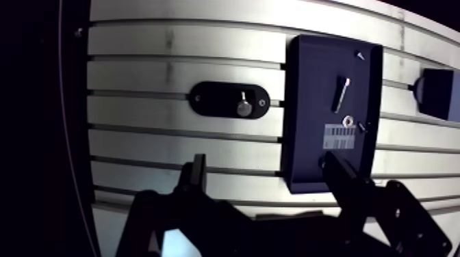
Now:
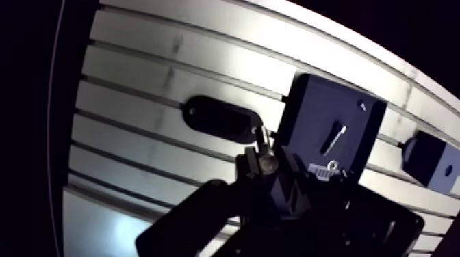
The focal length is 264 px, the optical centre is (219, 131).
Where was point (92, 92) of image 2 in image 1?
[100, 104]
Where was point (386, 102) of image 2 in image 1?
[382, 47]
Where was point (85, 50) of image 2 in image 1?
[86, 67]
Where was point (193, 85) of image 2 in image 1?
[194, 74]
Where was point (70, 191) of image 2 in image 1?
[99, 207]
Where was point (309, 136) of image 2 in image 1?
[316, 96]
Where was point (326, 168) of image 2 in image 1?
[342, 125]
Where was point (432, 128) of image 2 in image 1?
[437, 64]
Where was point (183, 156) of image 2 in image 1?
[200, 145]
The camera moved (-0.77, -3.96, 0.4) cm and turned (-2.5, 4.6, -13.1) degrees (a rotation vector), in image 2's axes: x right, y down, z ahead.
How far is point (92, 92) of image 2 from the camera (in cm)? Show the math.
In image 1: (100, 104)
Lens distortion: too large to triangulate
Estimated depth ≈ 32.3 cm
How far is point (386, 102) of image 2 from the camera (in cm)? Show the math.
In image 1: (382, 47)
Lens distortion: too large to triangulate
Estimated depth ≈ 30.2 cm
